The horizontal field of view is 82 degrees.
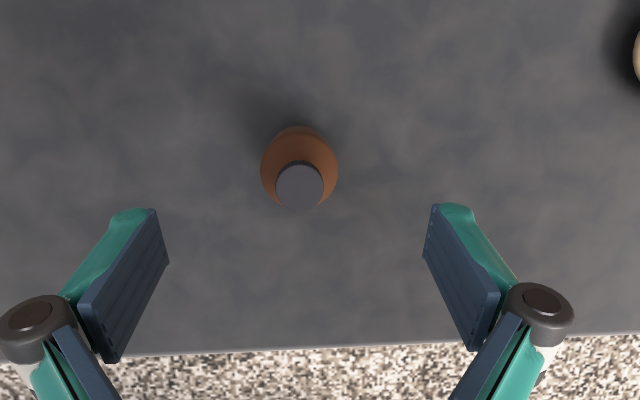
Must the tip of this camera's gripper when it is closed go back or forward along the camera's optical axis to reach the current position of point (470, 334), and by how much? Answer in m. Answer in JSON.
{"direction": "back", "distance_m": 0.031}

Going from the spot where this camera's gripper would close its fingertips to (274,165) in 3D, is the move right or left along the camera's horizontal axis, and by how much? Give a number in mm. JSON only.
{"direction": "left", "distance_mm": 21}

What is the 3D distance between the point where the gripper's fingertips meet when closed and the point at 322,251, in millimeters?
226

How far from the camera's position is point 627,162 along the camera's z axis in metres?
0.354

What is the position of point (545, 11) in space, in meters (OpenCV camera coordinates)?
(0.193, -0.162, 0.315)

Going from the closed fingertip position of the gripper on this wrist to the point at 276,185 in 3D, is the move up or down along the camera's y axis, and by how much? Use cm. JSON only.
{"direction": "up", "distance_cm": 2.0}

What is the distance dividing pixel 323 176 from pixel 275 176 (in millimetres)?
31

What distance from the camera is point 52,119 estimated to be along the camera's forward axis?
1.028ft

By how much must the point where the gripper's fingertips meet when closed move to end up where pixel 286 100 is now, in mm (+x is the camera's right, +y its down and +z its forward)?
(-21, -99, 185)

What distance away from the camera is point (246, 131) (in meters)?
0.325

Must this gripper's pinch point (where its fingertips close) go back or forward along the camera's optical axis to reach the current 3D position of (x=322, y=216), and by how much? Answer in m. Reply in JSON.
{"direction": "forward", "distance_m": 0.214}

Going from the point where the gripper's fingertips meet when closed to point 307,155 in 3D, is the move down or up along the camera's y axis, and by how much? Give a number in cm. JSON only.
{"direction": "up", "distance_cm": 4.0}

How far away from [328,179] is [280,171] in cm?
4.2

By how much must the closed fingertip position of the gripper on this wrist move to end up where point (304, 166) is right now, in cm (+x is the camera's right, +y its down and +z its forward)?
(0.0, -3.0, 7.0)

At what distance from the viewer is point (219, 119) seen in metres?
0.321

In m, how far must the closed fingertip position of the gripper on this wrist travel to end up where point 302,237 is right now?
0.219

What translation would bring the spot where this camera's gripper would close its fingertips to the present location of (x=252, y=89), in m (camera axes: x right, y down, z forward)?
(-0.050, -0.107, 0.181)

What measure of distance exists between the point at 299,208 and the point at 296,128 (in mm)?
96

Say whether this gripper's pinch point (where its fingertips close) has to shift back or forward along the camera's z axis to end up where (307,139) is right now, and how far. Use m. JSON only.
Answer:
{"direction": "forward", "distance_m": 0.111}

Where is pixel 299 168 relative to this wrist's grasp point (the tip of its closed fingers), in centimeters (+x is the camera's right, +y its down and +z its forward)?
(-0.3, -2.9, 7.0)
